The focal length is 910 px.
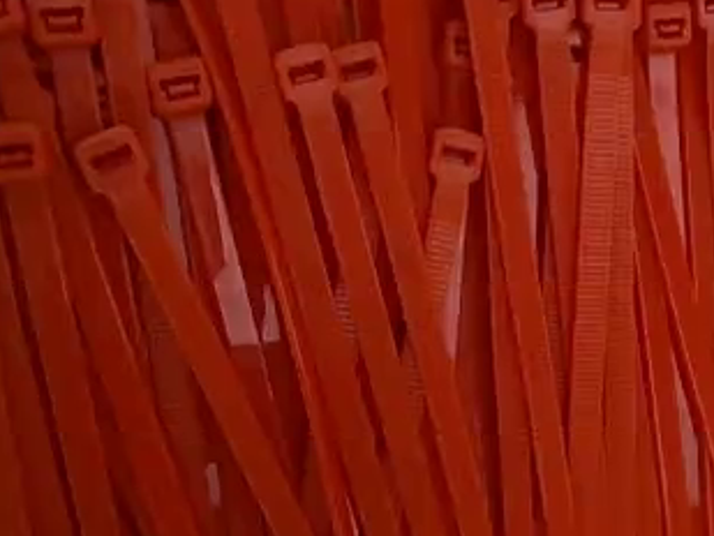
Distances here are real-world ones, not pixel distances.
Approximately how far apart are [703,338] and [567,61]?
0.060m

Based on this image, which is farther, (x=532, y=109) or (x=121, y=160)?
(x=532, y=109)

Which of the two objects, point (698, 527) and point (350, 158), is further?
point (698, 527)

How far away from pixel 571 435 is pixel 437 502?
0.094 feet

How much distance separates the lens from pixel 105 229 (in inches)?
5.60

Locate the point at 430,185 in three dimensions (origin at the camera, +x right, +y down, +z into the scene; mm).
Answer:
(13, -14, 159)

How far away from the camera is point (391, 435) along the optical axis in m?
0.155

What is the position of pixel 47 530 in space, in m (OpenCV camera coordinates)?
(-0.048, 0.041, 0.141)

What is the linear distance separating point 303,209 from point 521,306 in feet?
0.140

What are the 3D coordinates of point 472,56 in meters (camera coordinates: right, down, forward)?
(0.020, -0.036, 0.157)

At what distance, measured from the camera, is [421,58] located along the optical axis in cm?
16.0

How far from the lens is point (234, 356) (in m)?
0.149

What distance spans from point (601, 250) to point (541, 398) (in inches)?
1.14

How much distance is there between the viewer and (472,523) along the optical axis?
6.28 inches

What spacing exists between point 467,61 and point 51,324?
0.081m

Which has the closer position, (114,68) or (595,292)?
(114,68)

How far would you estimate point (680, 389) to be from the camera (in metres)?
0.174

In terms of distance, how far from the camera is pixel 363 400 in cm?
15.4

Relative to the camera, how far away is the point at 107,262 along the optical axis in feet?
0.467

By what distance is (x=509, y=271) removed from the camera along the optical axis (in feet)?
0.525
